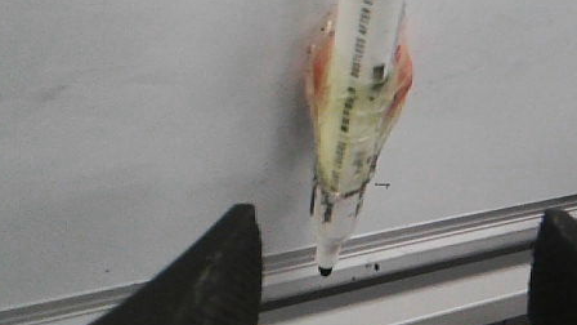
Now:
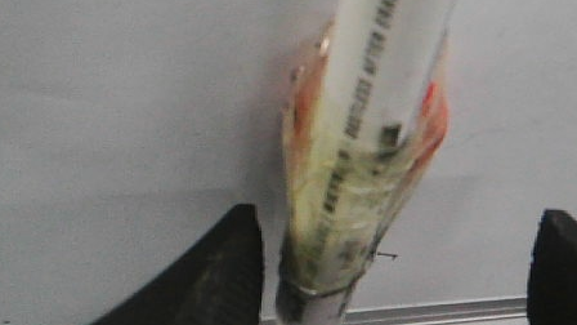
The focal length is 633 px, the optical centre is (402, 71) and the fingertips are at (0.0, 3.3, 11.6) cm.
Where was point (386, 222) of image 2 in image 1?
[380, 142]
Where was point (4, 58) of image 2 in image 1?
[118, 62]
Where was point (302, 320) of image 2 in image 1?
[331, 220]
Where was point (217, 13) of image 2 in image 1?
[256, 16]
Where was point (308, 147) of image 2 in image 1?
[327, 91]
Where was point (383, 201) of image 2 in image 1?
[378, 121]
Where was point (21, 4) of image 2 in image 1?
[131, 24]
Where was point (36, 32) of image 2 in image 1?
[140, 42]
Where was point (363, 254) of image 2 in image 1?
[368, 163]
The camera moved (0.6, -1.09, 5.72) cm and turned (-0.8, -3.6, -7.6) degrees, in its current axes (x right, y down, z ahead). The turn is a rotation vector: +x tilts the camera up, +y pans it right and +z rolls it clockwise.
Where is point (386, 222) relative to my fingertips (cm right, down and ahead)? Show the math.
Match in image 1: (380, 142)
Lens distortion: small
Corrected for the turn = (380, 142) rotated by (0.8, 3.6, 7.6) degrees = (411, 132)
Disparity in y = 132 - 222 = -90 px
Pixels from centre = 132 - 71 = 61 px
Depth = (focal length · move down - pixels from centre · move ahead) / disparity = (633 · (-1.09) - 61 · 5.72) / (-90) = (-689.97 - 348.92) / (-90) = -1038.89 / (-90) = 11.5 cm
Right of the camera = (x - centre x) · depth / focal length = (386 - 402) · 11.5 / 633 = -0.3 cm
Down from the camera = (y - centre y) · depth / focal length = (222 - 71) · 11.5 / 633 = 2.7 cm
From the fingertips = (right, down, depth) - fingertips = (-0.3, 2.7, 11.5) - (0.0, 3.3, 11.6) = (-0.3, -0.6, -0.1) cm
Between the fingers? yes
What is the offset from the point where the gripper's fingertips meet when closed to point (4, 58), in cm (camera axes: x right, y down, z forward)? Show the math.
Match in image 1: (118, 62)
Lens distortion: small
Corrected for the turn = (118, 62) rotated by (0.8, 3.6, 7.6) degrees = (168, 20)
Disparity in x = 168 - 4 = 164 px
Pixels from centre = 168 - 402 = -234 px
Depth = (focal length · move right - pixels from centre · move ahead) / disparity = (633 · 0.6 - (-234) · 5.72) / 164 = (379.8 - (-1338.48)) / 164 = 1718.28 / 164 = 10.5 cm
Right of the camera = (x - centre x) · depth / focal length = (4 - 402) · 10.5 / 633 = -6.6 cm
Down from the camera = (y - centre y) · depth / focal length = (58 - 71) · 10.5 / 633 = -0.2 cm
From the fingertips = (right, down, depth) - fingertips = (-6.6, -0.2, 10.5) - (0.0, 3.3, 11.6) = (-6.6, -3.5, -1.1) cm
Between the fingers? no
